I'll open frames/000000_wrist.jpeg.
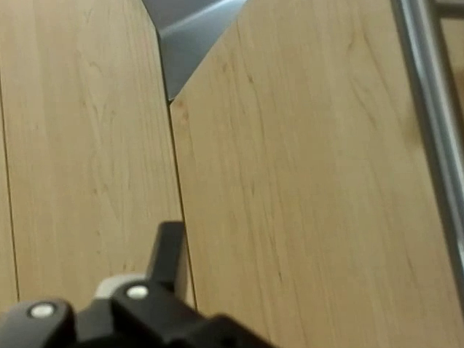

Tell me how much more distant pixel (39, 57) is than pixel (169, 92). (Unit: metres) 0.119
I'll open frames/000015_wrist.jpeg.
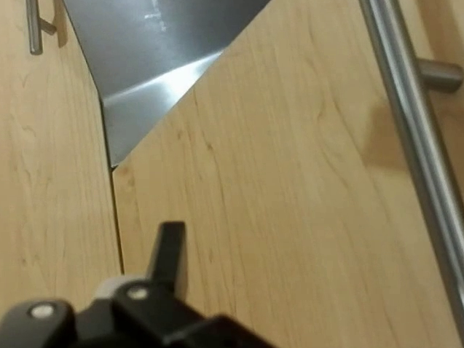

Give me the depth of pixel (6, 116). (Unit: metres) 0.553
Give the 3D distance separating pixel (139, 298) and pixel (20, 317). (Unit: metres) 0.023
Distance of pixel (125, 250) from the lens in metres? 0.453
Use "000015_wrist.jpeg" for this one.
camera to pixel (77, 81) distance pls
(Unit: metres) 0.520
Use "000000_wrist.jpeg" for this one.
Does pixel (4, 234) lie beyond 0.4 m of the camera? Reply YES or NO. YES
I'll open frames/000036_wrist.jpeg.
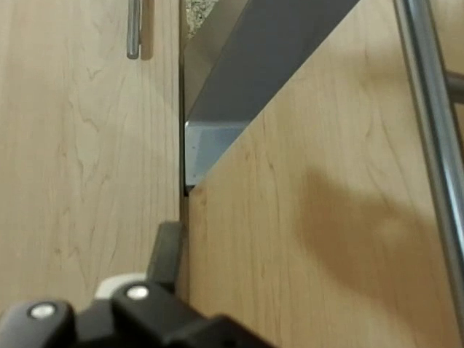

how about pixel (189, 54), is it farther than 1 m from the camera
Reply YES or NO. NO
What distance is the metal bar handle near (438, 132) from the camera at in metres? 0.160
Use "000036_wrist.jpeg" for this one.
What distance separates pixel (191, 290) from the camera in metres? 0.444
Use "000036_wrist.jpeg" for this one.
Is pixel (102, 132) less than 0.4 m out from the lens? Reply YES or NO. NO
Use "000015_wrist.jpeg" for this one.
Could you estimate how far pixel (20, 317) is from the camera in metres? 0.104
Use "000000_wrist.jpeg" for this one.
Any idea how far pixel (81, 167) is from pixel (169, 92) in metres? 0.135
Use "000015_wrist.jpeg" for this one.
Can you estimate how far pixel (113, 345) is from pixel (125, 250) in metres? 0.351
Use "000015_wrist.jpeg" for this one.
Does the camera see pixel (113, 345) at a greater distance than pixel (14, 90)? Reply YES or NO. NO
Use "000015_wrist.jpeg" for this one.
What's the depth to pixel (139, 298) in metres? 0.111
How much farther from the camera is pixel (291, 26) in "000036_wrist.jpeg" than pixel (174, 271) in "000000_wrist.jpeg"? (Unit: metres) 0.322
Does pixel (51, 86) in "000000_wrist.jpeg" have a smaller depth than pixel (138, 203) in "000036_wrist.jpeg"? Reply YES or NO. NO
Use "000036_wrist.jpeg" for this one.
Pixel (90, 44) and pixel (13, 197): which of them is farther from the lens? pixel (90, 44)
